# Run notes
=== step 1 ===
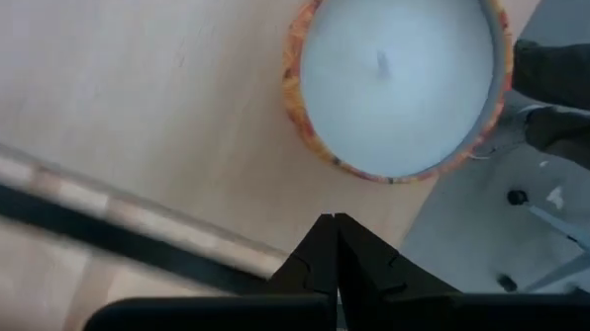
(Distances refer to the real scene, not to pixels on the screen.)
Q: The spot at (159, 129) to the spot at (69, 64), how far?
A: 3.1 inches
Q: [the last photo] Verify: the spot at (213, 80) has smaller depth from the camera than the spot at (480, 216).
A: yes
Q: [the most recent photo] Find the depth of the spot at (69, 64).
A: 9.5 inches
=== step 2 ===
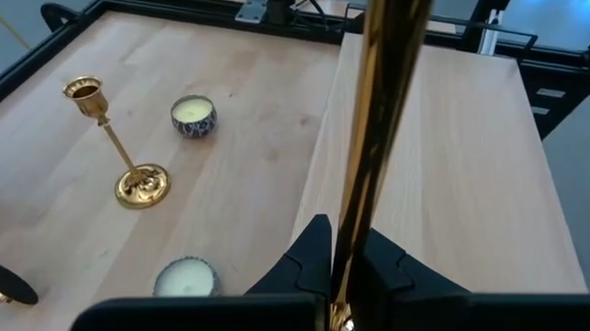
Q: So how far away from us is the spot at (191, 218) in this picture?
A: 15.3 inches
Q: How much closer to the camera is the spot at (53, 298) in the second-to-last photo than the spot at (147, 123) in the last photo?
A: 7.5 inches
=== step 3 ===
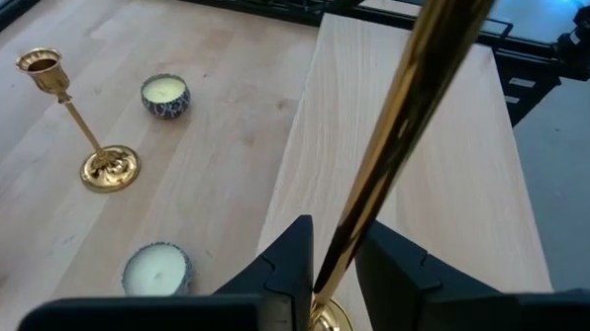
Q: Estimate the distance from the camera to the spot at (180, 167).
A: 16.0 inches
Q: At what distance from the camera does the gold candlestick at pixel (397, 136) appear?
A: 2.1 inches
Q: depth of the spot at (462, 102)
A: 12.1 inches
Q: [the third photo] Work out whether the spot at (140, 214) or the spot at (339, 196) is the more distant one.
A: the spot at (140, 214)
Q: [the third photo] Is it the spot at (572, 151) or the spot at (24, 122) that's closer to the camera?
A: the spot at (24, 122)
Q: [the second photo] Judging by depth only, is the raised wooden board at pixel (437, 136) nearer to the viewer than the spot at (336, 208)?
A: no
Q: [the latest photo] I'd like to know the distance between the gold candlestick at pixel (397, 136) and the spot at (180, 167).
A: 15.2 inches
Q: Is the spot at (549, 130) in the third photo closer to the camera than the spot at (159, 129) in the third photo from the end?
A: no
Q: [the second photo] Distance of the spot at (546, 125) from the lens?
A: 25.5 inches
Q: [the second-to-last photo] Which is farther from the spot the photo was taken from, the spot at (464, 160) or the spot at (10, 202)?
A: the spot at (10, 202)
